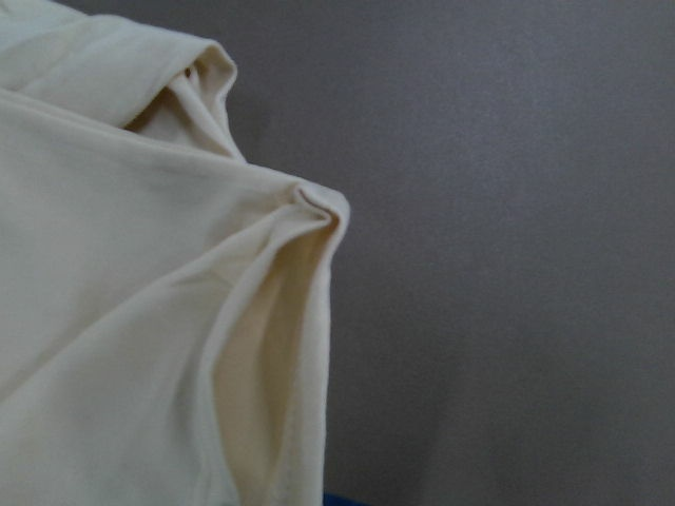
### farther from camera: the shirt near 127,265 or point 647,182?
Point 647,182.

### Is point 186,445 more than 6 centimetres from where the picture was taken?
Yes.

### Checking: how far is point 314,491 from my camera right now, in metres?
0.144 metres.

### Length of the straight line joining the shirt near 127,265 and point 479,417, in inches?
4.8 inches.

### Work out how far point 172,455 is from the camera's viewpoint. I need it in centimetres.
14.4 centimetres.

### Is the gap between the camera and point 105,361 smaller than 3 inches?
No.

